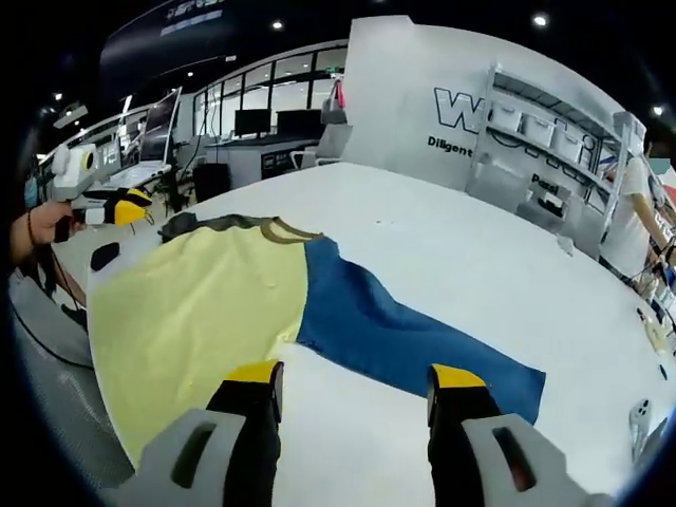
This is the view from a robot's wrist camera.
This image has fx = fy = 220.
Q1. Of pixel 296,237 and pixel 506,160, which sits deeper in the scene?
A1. Pixel 506,160, it's more distant.

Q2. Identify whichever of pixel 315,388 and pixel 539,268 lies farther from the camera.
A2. It would be pixel 539,268.

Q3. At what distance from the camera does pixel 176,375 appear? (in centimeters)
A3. Close to 15.9cm.

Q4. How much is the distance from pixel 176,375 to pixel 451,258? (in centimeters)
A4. Estimated: 46.5cm.

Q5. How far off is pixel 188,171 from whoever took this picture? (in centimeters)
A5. About 283.6cm from the camera.

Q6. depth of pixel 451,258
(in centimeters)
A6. Approximately 39.9cm.

